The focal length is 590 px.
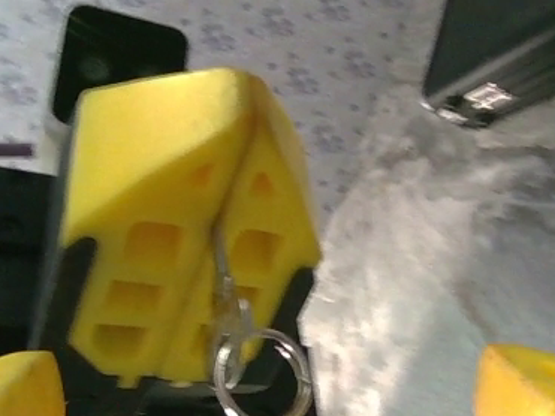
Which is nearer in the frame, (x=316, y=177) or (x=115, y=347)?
(x=115, y=347)

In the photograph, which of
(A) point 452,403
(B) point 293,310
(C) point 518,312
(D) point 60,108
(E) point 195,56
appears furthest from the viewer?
(E) point 195,56

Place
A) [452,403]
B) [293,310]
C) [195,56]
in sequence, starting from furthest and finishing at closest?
[195,56], [452,403], [293,310]

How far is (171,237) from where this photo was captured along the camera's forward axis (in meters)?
0.104

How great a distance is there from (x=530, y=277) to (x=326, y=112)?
464mm

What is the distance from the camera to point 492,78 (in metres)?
0.417

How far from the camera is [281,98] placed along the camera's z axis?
2.576ft

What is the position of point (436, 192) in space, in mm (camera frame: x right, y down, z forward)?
(144, -15, 536)

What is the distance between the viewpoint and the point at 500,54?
15.69 inches

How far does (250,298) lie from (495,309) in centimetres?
32.4

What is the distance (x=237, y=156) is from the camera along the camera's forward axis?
0.321 feet

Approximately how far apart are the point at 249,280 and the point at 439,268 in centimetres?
39.3

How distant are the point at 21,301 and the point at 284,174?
0.080 metres

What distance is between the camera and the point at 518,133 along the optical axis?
45.2 centimetres

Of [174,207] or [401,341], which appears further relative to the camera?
[401,341]

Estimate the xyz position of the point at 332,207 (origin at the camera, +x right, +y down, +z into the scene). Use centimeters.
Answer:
(7.2, -0.2, 77.2)

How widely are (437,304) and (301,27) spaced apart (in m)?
0.468

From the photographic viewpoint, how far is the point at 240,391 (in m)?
0.133

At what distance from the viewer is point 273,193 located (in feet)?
0.345

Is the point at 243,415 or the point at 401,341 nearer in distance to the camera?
the point at 243,415

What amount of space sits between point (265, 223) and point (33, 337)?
0.160ft

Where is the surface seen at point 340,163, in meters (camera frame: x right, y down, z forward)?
(0.086, -0.062, 0.805)

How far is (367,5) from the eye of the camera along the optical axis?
2.682 feet
